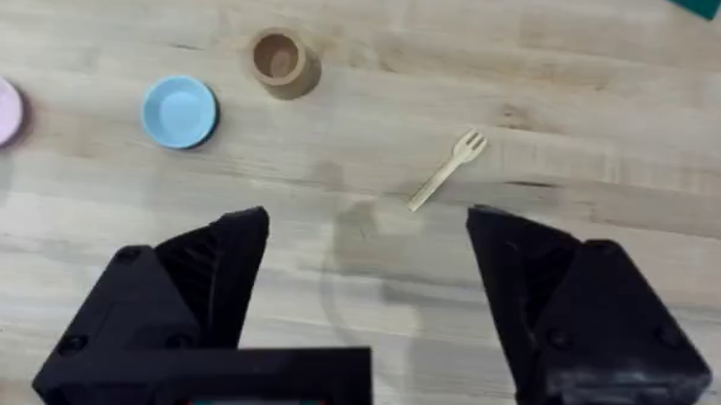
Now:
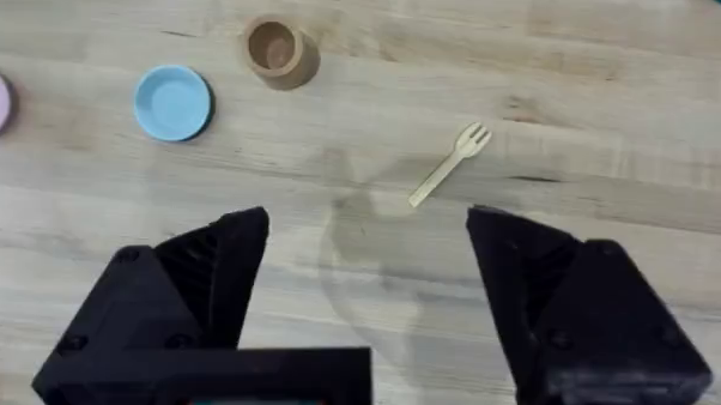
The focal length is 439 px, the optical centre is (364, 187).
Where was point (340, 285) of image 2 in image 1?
[341, 289]
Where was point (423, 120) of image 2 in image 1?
[421, 128]
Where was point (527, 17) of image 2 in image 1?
[519, 30]
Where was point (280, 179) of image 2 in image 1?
[283, 184]
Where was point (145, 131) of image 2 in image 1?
[152, 138]
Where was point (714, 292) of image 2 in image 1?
[709, 295]
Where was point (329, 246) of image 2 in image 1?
[330, 250]
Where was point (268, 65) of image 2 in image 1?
[272, 74]
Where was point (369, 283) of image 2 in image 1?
[370, 287]
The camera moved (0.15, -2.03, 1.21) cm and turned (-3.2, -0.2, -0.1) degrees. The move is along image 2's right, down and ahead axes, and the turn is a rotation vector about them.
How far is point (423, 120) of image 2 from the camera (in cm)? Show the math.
Same point in image 1: (421, 128)
Lens distortion: small
With the camera's turn undone = (421, 128) rotated by (3.2, 0.2, 0.1) degrees = (423, 103)
Shift in y = 103 − 120 = -17 px
Pixels from centre = 103 − 187 = -84 px
Depth = (focal length × move down − pixels from centre × move ahead) / shift = (439 × (-2.03) − (-84) × 1.21) / (-17) = (-891.17 − (-101.64)) / (-17) = -789.53 / (-17) = 46.4 cm
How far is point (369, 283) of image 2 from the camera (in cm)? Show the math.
Same point in image 1: (370, 287)
Lens distortion: small
With the camera's turn undone = (370, 287) rotated by (3.2, 0.2, 0.1) degrees = (371, 262)
Shift in y = 262 − 283 = -21 px
Pixels from centre = 262 − 187 = 75 px
Depth = (focal length × move down − pixels from centre × move ahead) / shift = (439 × (-2.03) − 75 × 1.21) / (-21) = (-891.17 − 90.75) / (-21) = -981.92 / (-21) = 46.8 cm
